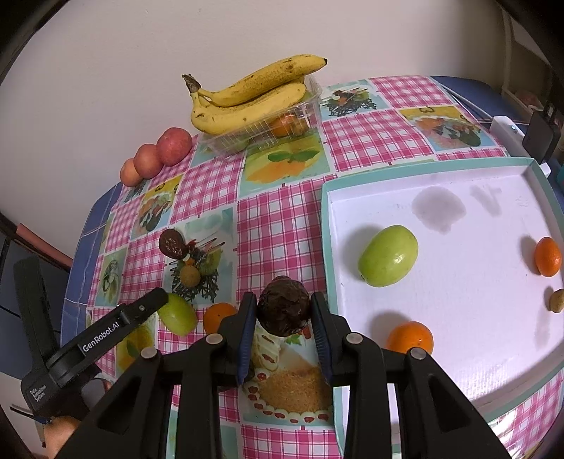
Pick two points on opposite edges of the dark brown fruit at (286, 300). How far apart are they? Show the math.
Physical span ≈ 3.4 cm
Endpoints: (272, 334), (296, 280)
Span in pixels = √((296 − 272)² + (334 − 280)²) = 59 px
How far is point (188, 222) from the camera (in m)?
0.281
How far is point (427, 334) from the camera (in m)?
0.112
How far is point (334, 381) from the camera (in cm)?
6.3
